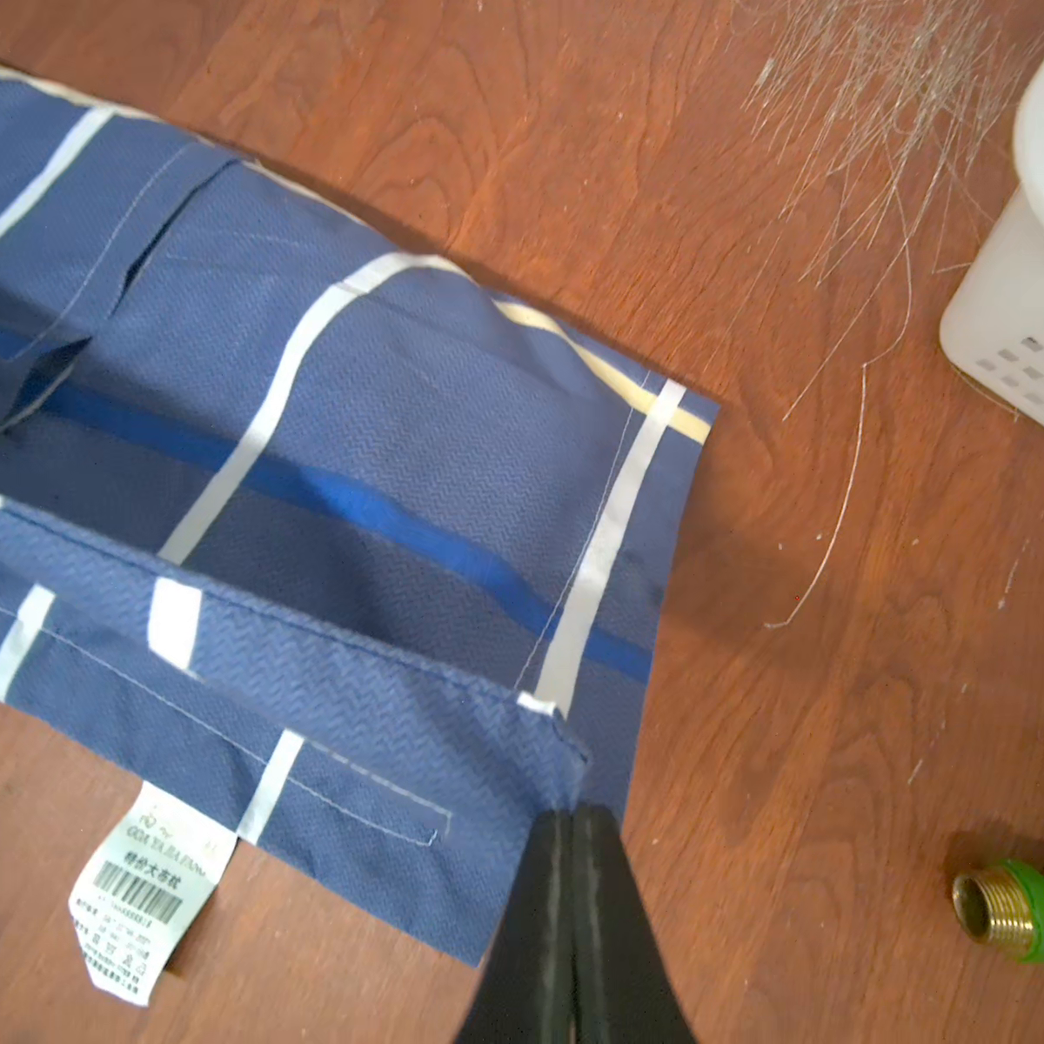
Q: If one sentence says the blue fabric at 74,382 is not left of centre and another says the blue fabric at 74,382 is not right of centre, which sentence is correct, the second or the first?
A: the second
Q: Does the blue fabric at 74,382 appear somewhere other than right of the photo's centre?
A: yes
